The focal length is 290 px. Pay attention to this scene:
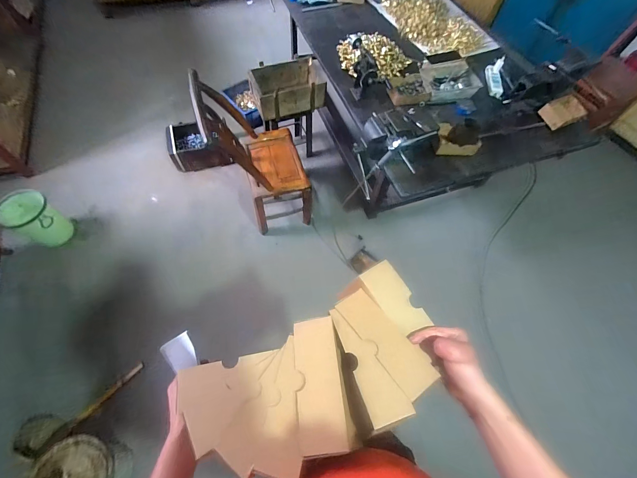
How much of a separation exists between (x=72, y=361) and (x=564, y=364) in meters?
2.686

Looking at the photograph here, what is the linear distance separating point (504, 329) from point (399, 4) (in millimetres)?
2033

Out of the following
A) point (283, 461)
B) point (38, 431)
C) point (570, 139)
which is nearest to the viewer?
point (283, 461)

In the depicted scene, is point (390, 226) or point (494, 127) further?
point (390, 226)

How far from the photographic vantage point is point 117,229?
5.590 ft

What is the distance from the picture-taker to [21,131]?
1860 millimetres

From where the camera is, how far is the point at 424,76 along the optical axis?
1.361 meters

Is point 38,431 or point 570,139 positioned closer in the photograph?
point 38,431

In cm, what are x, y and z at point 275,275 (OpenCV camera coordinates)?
(-24.2, 20.6, 161.7)

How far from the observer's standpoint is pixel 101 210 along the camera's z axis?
1770 millimetres

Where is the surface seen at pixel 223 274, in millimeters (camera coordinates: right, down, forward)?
(-536, 202, 1630)

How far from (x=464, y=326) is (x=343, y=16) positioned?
206.9cm

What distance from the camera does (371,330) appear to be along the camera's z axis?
419 mm

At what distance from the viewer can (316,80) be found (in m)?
1.629

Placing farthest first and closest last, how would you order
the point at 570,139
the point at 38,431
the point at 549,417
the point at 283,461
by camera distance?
the point at 549,417 > the point at 570,139 > the point at 38,431 > the point at 283,461

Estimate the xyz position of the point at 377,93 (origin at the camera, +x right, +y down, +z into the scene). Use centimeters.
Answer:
(25.8, -63.5, 125.2)

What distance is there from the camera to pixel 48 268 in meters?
1.523

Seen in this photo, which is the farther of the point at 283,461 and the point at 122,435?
the point at 122,435

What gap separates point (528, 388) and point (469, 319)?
58.1cm

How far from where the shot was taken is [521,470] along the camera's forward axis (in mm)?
343

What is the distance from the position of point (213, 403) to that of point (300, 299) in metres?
1.180

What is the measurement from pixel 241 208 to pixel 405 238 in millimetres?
1025

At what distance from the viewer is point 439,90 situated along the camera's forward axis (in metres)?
1.316
